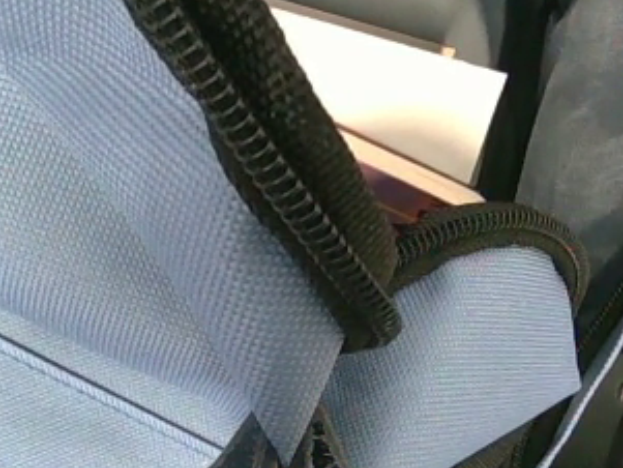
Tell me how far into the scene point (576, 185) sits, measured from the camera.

roughly 252 millimeters

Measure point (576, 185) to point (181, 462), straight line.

roughly 149 millimeters

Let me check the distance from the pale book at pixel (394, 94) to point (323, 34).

roughly 25 millimeters

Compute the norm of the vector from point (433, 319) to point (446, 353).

roughly 8 millimeters

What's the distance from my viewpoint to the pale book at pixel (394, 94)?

roughly 227 millimeters

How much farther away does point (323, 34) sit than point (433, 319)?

roughly 54 millimeters

